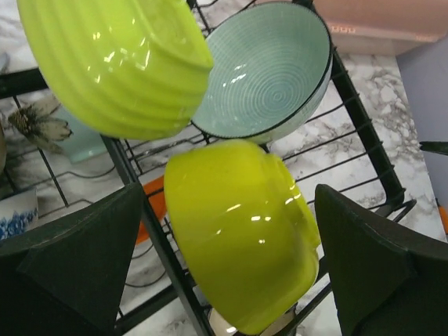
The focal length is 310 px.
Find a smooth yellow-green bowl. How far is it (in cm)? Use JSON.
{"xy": [240, 230], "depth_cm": 14.4}
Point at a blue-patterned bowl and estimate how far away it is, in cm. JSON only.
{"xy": [9, 219], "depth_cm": 24.6}
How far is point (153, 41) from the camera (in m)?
0.147
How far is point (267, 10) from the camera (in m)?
0.219
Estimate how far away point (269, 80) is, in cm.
23.5
